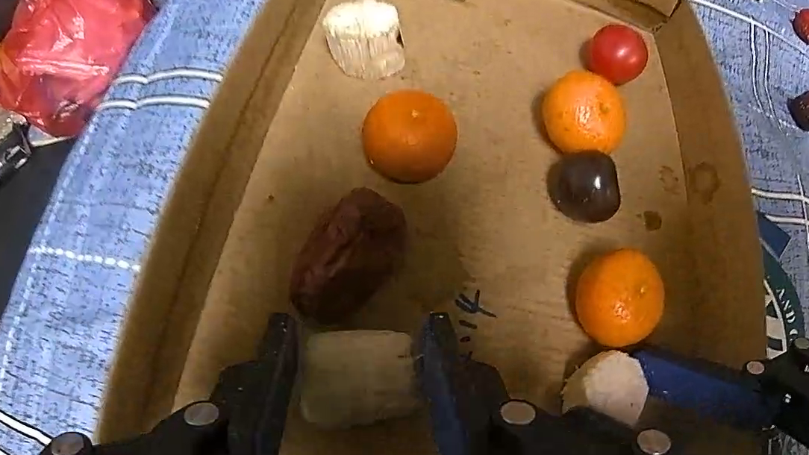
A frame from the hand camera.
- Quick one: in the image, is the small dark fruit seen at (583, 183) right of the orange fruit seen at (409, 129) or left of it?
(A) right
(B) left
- A
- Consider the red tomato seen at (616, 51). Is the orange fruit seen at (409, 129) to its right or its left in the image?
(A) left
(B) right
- A
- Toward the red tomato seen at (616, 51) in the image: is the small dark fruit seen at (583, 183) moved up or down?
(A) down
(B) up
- B
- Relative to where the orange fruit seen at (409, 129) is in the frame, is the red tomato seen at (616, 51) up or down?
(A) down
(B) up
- B
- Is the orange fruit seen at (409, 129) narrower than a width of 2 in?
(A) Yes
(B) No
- A
